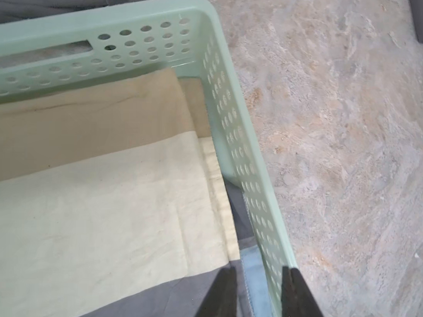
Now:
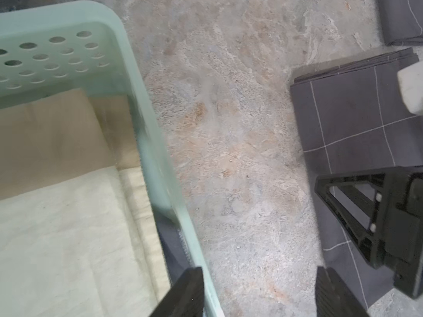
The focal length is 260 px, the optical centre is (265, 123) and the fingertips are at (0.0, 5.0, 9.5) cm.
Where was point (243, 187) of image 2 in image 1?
[293, 163]
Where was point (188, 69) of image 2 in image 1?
[247, 59]
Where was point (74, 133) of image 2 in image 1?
[166, 102]
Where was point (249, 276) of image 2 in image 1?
[299, 243]
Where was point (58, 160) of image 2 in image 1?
[155, 123]
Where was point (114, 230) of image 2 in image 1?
[195, 183]
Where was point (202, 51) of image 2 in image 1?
[258, 45]
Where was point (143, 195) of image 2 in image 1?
[214, 160]
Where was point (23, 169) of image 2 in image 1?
[126, 131]
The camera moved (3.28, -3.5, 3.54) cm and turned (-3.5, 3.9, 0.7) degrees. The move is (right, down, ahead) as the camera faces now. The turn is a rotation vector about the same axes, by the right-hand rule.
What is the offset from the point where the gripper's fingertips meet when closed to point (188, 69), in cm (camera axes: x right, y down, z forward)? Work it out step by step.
Match in image 1: (247, 59)
Lens distortion: small
Without the rotation = (247, 59) rotated by (3.5, -3.9, -0.7) degrees = (228, 42)
Parallax in x = 228 − 188 = 40 px
Pixels from centre = 228 − 265 = -37 px
Depth = (focal length × move right − pixels from centre × move ahead) ÷ parallax = (260 × 3.28 − (-37) × 3.54) ÷ 40 = (852.8 − (-130.98)) ÷ 40 = 983.78 ÷ 40 = 24.6 cm
Right of the camera ≈ -7.3 cm
Down from the camera ≈ -4.8 cm
Offset = (right, down, depth) − fingertips = (-7.3, -4.8, 24.6) − (0.0, 5.0, 9.5) = (-7.3, -9.8, 15.1) cm
Would the fingertips close on that exact spot? no
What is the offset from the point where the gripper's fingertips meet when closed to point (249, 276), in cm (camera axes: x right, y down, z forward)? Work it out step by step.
Match in image 1: (299, 243)
Lens distortion: small
Without the rotation = (299, 243) rotated by (3.5, -3.9, -0.7) degrees = (282, 223)
Parallax in y = 223 − 276 = -53 px
Pixels from centre = 223 − 123 = 100 px
Depth = (focal length × move down − pixels from centre × move ahead) ÷ parallax = (260 × (-3.5) − 100 × 3.54) ÷ (-53) = (-910 − 354) ÷ (-53) = -1264 ÷ (-53) = 23.8 cm
Right of the camera ≈ -1.4 cm
Down from the camera ≈ 13.2 cm
Offset = (right, down, depth) − fingertips = (-1.4, 13.2, 23.8) − (0.0, 5.0, 9.5) = (-1.4, 8.2, 14.3) cm
Would the fingertips close on that exact spot? no
